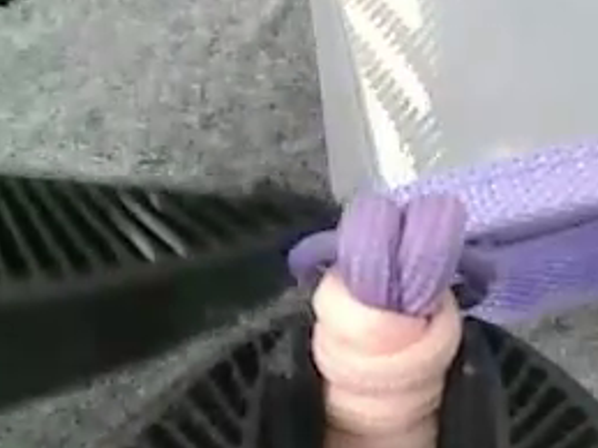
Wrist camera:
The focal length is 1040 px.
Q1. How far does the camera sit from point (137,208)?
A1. 5.3in.

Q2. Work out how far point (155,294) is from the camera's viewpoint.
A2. 5.0in.

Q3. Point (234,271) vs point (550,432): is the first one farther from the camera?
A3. Yes.

